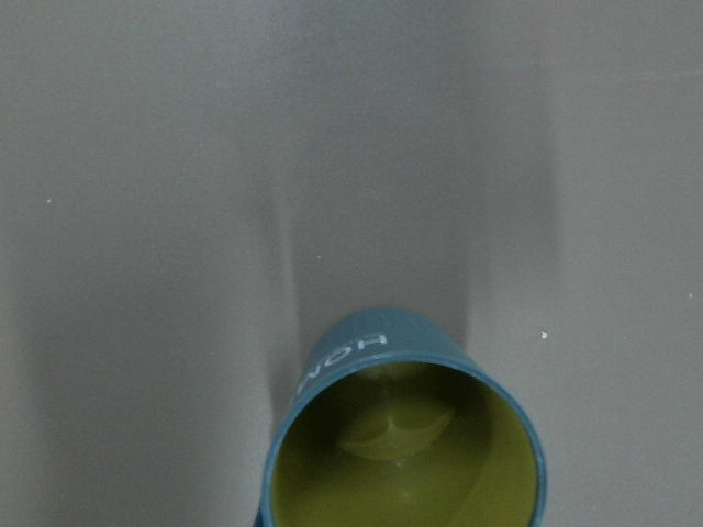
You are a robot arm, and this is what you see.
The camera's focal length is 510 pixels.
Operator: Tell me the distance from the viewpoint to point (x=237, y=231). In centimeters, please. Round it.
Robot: about 24 centimeters
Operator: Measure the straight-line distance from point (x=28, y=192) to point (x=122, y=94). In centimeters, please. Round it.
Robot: about 6 centimeters
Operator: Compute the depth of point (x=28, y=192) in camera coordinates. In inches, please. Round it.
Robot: about 9 inches
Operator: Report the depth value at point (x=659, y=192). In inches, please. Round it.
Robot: about 9 inches
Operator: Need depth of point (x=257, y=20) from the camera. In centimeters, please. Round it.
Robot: about 23 centimeters
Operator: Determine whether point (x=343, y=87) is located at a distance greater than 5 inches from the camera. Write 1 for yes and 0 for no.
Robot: 1
